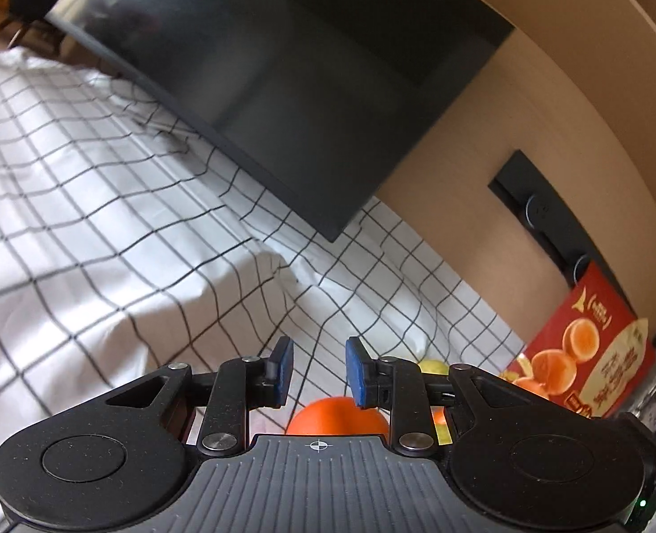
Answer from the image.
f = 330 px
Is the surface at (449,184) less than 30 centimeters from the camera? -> No.
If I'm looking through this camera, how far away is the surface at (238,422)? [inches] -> 2.6
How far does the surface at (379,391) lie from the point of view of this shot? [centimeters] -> 10.0
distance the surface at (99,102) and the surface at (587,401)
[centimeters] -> 86.4
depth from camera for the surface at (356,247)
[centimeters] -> 47.6
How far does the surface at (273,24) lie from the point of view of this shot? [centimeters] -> 34.0
